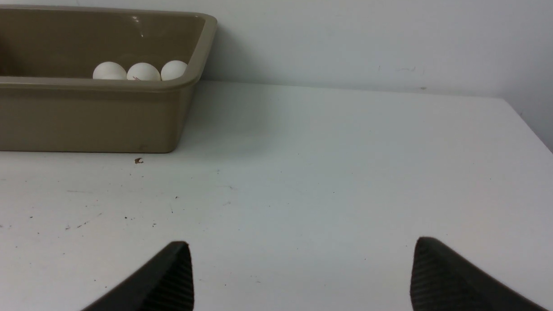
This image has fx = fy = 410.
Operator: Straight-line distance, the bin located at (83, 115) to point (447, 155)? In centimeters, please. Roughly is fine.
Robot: 38 cm
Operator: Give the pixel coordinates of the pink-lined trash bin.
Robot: not in view
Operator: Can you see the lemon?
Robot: no
